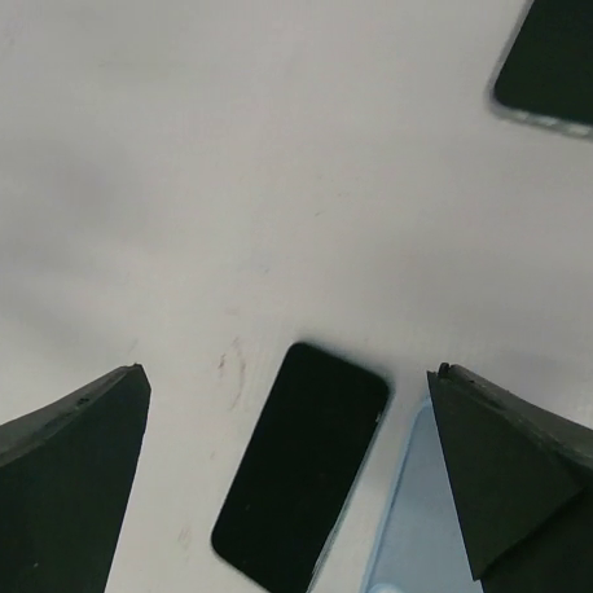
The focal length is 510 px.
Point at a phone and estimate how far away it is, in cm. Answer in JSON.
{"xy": [316, 426], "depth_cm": 29.2}
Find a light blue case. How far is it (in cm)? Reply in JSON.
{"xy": [417, 579], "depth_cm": 25.9}
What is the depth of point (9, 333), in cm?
42.8
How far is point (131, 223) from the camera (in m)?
0.384
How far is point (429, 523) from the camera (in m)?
0.259
